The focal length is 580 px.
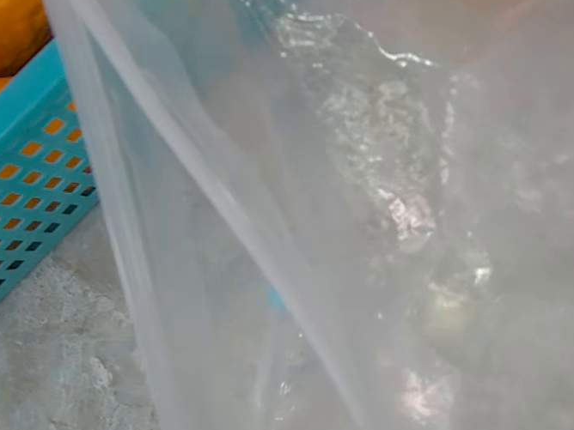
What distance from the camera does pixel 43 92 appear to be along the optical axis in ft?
0.641

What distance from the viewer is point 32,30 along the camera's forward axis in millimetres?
293

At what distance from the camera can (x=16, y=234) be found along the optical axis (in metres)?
0.265

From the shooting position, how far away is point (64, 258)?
30.1 centimetres

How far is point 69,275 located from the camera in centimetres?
29.8

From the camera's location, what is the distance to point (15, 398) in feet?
0.956

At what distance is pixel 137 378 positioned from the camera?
0.905 ft

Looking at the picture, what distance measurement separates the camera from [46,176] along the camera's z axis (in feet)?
0.814

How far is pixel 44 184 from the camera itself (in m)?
0.251
